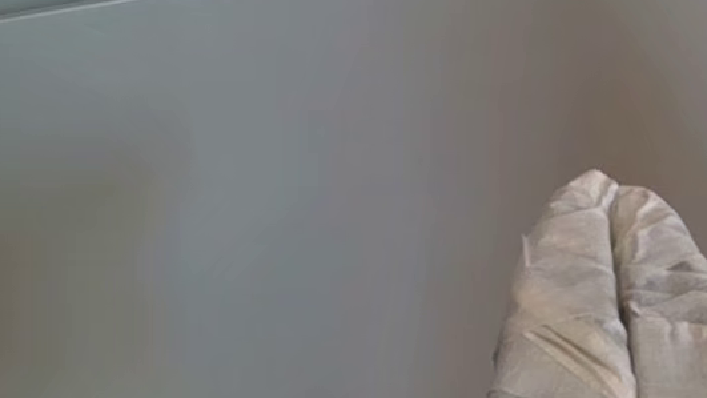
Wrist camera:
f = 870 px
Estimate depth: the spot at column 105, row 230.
It's roughly 27.0 cm from the lens.
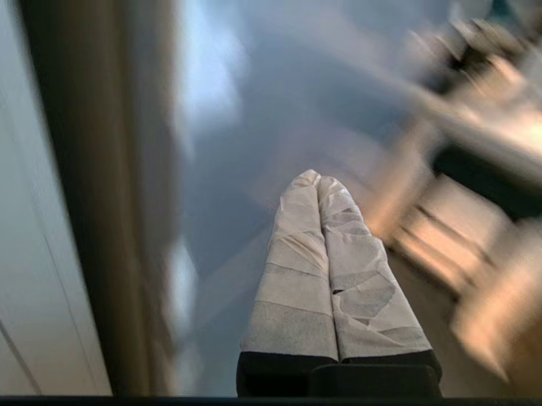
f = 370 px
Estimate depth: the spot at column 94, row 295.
It's roughly 38.1 cm from the lens.
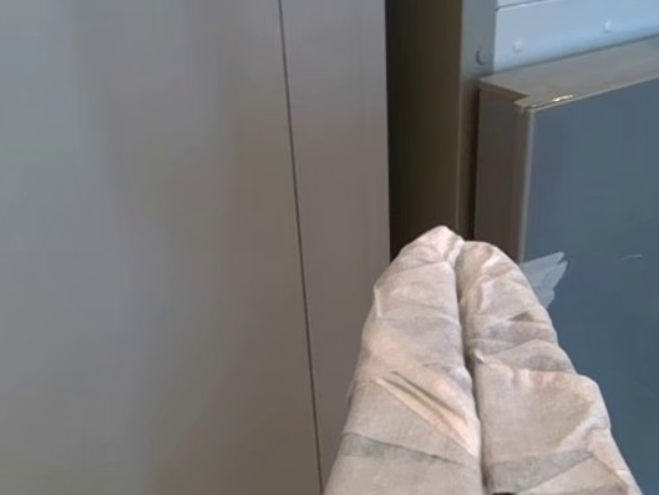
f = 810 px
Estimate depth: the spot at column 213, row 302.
It's roughly 49.5 cm from the lens.
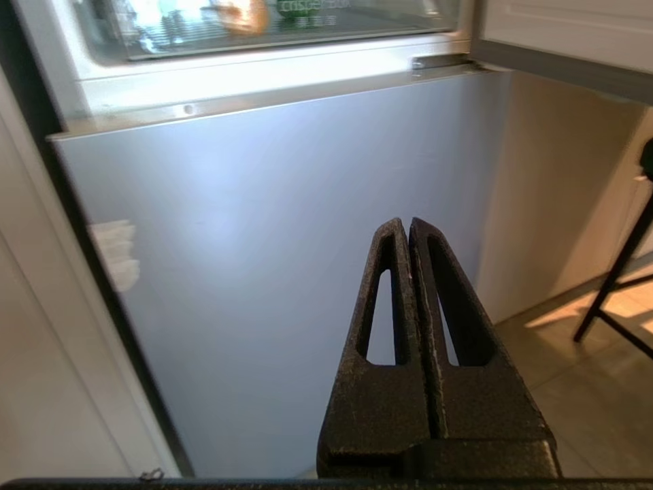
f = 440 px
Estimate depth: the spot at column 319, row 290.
It's roughly 71.0 cm from the lens.
